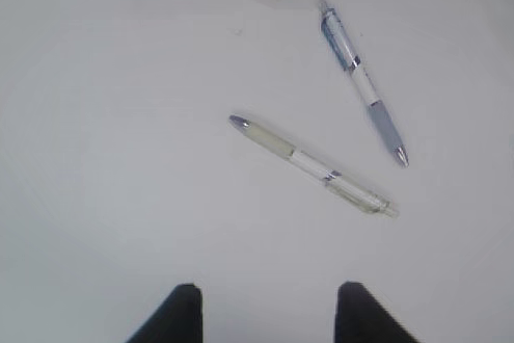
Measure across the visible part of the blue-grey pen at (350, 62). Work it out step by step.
Actual size ≈ 14.5 cm
Edges: (320, 4), (404, 165)
Apparent size = √((404 - 320)² + (165 - 4)²) = 182 px
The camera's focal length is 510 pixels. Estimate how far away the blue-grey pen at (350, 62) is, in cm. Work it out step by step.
Depth = focal length × actual size / apparent size = 510 × 14.5 / 182 = 40.6 cm
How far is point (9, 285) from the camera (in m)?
0.354
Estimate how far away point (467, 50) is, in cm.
42.1
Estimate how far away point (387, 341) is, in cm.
9.0
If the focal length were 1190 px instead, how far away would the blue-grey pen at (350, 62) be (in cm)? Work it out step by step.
Depth = focal length × actual size / apparent size = 1190 × 14.5 / 182 = 94.8 cm
